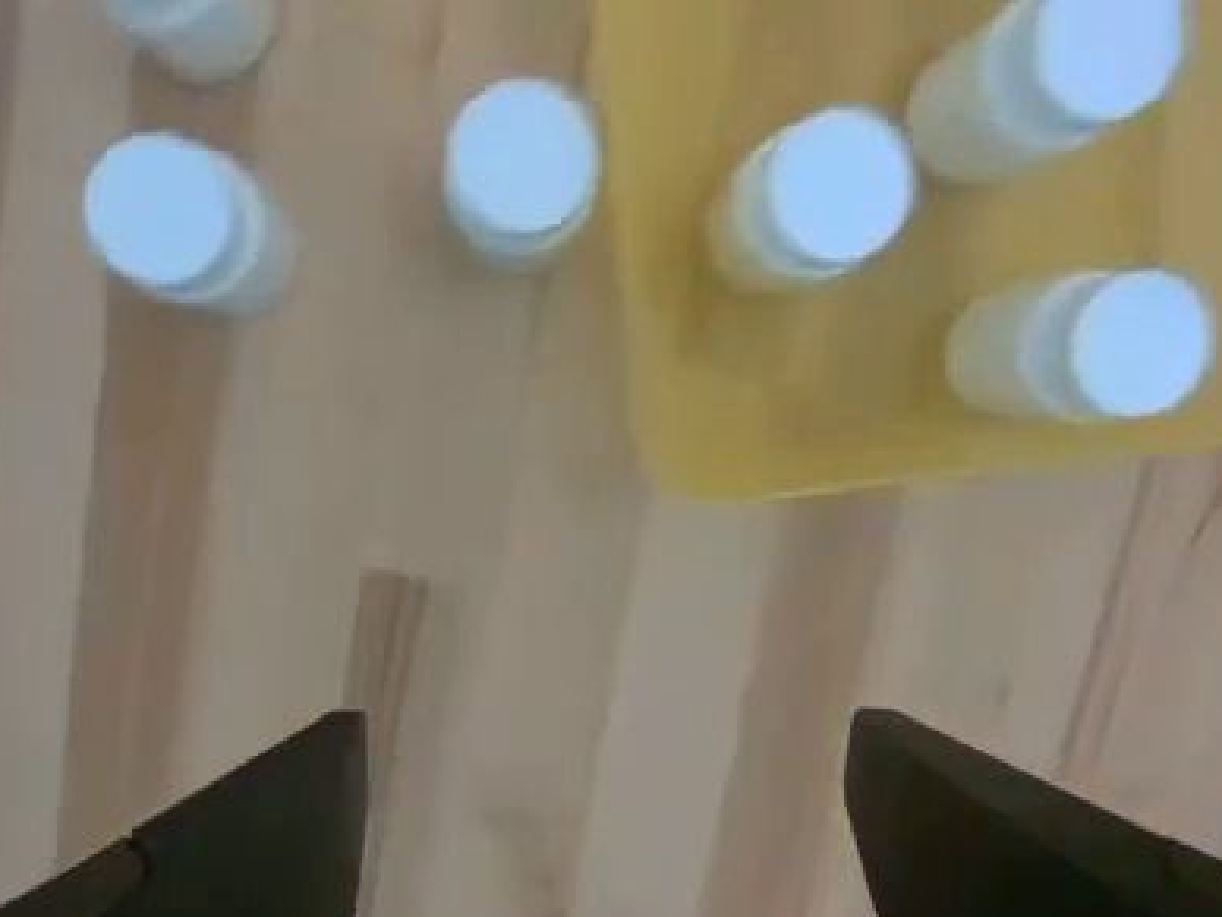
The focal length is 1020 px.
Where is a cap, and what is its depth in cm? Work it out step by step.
Pixel: (521, 171)
Edges: (445, 157), (599, 157)
Size in the image = 599 - 445 = 154 px
Real size ≈ 3.7 cm
Distance = focal length × real size / size in the image = 1020 × 3.7 / 154 = 24.5 cm
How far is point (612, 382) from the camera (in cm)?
32.2
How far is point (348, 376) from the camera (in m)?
0.320
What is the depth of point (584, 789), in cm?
34.4
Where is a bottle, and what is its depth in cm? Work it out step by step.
Pixel: (184, 225)
Edges: (157, 293), (220, 156)
Size in the image = √((220 - 157)² + (293 - 156)²) = 151 px
Real size ≈ 3.6 cm
Distance = focal length × real size / size in the image = 1020 × 3.6 / 151 = 24.3 cm
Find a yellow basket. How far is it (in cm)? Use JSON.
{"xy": [795, 404], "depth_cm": 32.3}
